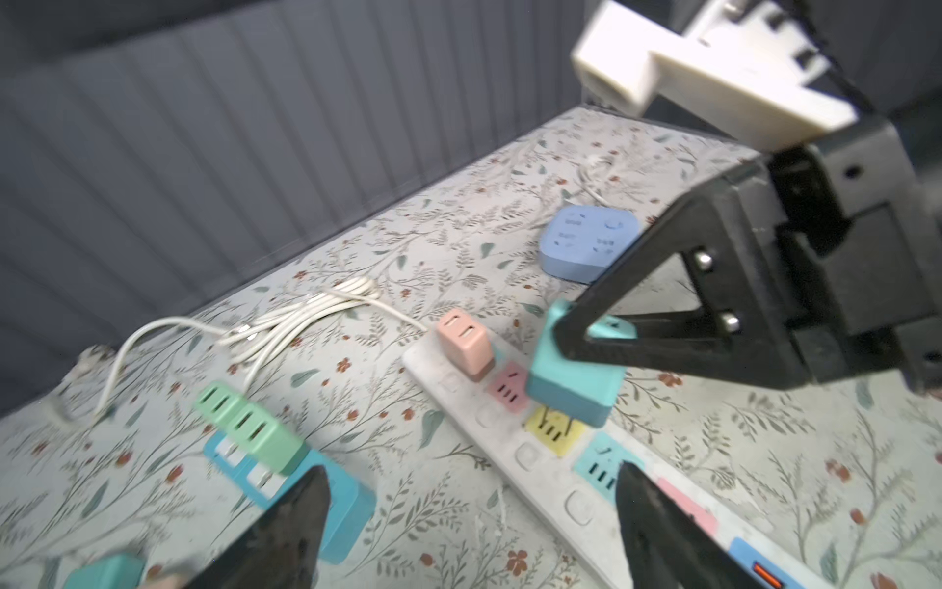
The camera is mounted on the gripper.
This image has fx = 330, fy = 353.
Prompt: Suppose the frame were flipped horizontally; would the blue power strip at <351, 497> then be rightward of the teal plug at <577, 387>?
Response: yes

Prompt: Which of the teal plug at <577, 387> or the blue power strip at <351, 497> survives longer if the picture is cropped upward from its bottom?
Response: the teal plug

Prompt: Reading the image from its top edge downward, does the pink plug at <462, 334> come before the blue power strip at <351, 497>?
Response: yes

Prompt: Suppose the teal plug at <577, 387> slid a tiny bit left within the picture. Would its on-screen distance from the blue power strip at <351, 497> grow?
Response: no

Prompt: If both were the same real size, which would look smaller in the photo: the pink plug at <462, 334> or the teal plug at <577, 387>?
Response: the pink plug

